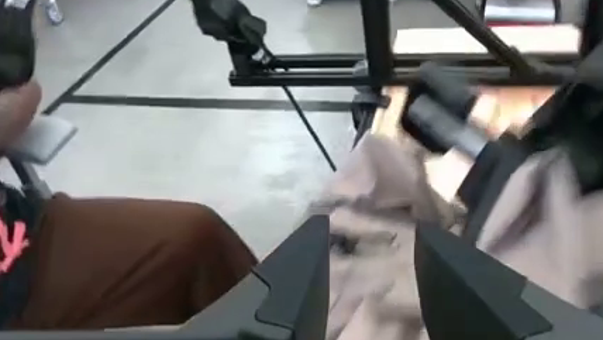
4.2 ft: is pixel (505, 99) farther than that from the camera? Write 1 for yes and 0 for no.

0

From the camera's point of view, is pixel (320, 13) or pixel (368, 24) farther away? Tell me briefly.

The farther one is pixel (320, 13).

At what distance from the camera does pixel (223, 100) appear? No need to be exact. Tell me briefly.

Estimated at 7 ft.

How far into the scene is pixel (209, 95), counting from the camera? No need to be exact. Tell me briefly.

8 ft from the camera.

What depth does the camera see pixel (197, 143) at? No need to be exact. Tell me briefly.

Looks like 7 ft.

